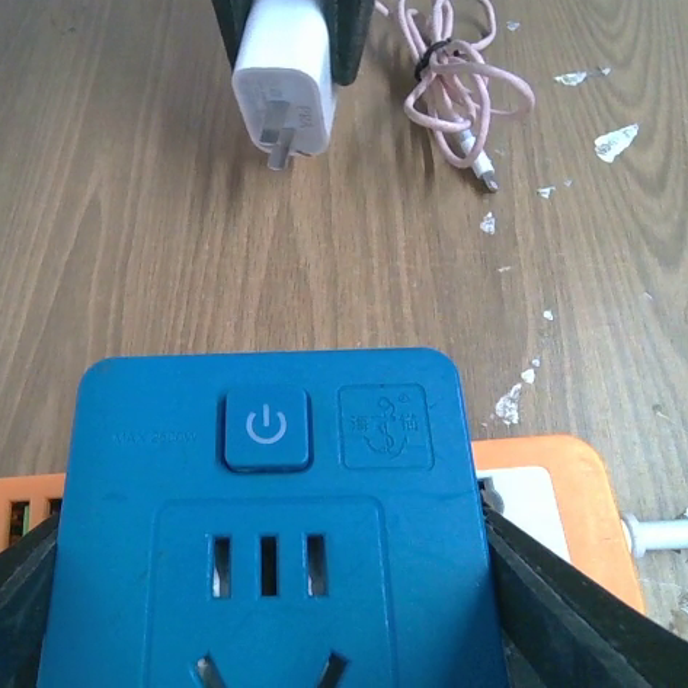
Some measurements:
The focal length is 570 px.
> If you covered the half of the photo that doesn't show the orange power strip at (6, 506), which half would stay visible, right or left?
left
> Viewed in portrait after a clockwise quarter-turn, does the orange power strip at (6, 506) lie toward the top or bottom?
top
